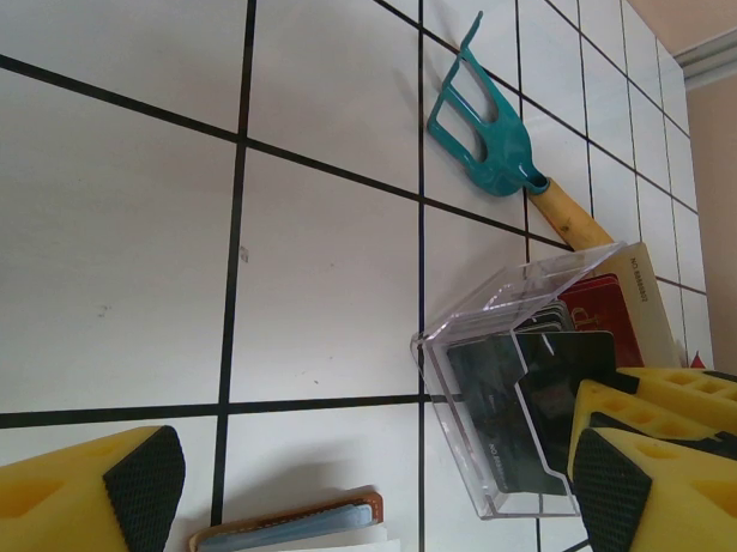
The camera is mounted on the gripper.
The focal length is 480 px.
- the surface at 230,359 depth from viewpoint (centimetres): 16.8
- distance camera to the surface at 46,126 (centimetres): 14.0
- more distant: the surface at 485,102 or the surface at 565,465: surface at 485,102
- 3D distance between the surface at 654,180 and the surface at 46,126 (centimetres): 52.7
